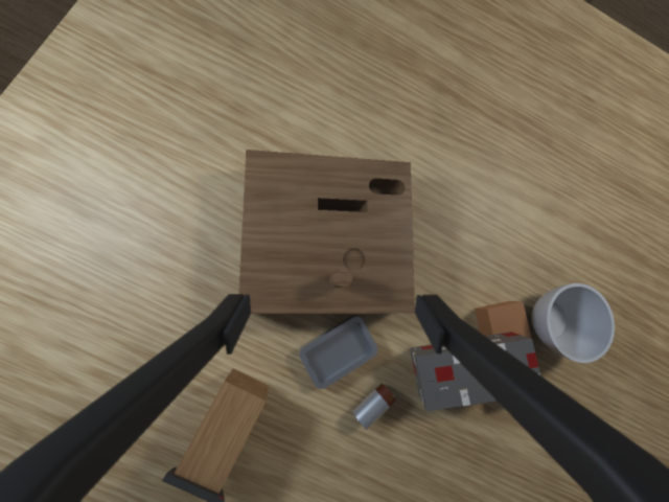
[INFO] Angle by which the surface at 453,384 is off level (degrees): 15
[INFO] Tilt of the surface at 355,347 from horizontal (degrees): 0
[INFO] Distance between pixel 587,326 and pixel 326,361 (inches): 14.4
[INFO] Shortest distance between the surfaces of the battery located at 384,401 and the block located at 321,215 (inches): 3.5
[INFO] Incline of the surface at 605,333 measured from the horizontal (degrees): 81
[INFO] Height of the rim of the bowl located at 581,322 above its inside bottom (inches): 1.9
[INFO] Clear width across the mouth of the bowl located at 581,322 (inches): 3.6
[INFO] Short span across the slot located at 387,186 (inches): 0.8
